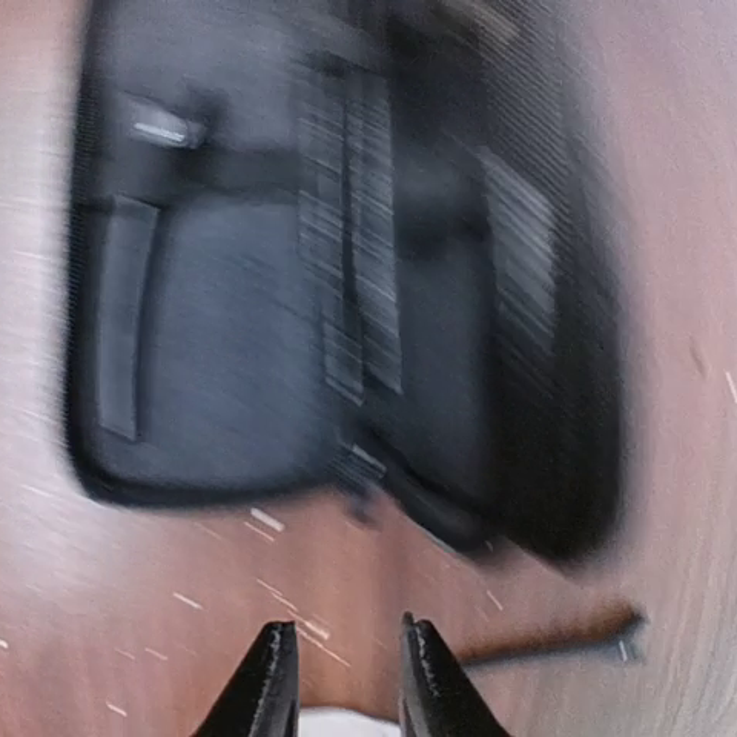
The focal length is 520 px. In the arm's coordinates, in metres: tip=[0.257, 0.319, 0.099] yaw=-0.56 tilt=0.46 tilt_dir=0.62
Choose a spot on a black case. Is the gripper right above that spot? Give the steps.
Black case: at (341, 269)
Going straight down, the gripper lands at: (302, 524)
Error right in the picture ≈ 0.013 m
Error up in the picture ≈ 0.086 m
Picture right, in the arm's axes = (cos(yaw), sin(yaw)) = (cos(-0.56), sin(-0.56)) = (0.847, -0.531)
Picture up, in the arm's axes = (-sin(yaw), cos(yaw)) = (0.531, 0.847)
Move = error right × picture right + error up × picture up = 0.013 × (0.847, -0.531) + 0.086 × (0.531, 0.847) = (0.057, 0.066) m
Target = tip + move = (0.257, 0.319) + (0.057, 0.066) = (0.314, 0.385) m
Length of the move = √(0.057² + 0.066²) = 0.087 m
Lined up (within 0.02 m)? 0.087 ≥ 0.02, so no
